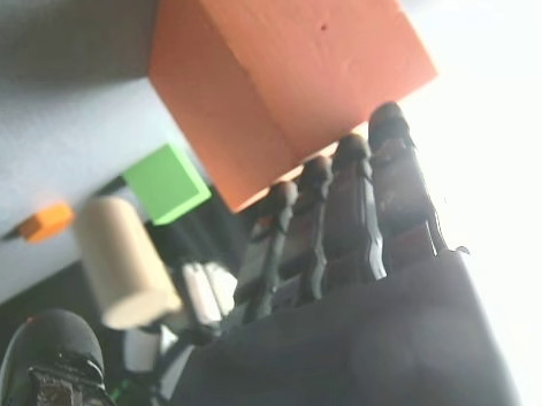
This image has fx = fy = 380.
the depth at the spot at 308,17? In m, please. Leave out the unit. 0.186
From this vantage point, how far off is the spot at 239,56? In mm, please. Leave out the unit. 172
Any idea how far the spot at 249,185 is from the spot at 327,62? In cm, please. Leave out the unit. 7.3
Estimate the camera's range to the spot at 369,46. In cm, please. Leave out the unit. 19.3
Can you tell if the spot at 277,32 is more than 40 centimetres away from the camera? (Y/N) N
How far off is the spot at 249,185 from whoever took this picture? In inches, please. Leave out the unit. 8.4
